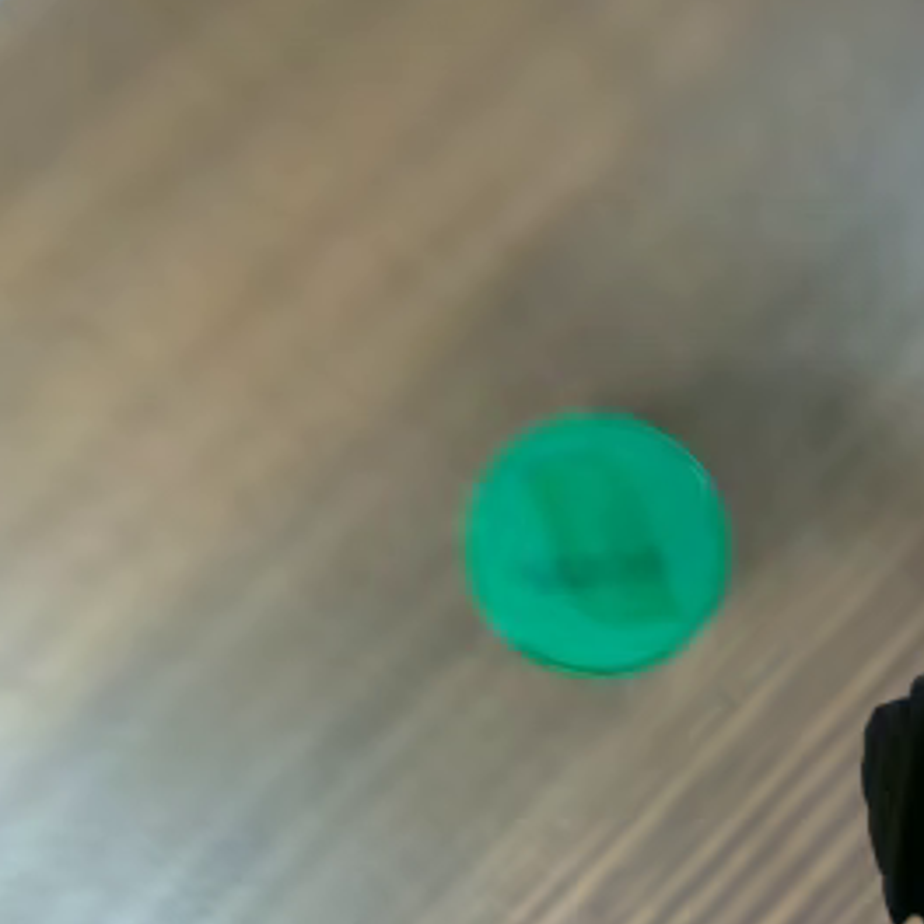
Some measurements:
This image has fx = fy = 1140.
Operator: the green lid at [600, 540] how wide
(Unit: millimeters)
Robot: About 56 millimeters, judging by the image.
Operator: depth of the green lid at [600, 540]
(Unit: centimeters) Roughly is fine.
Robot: 25 centimeters from the camera.
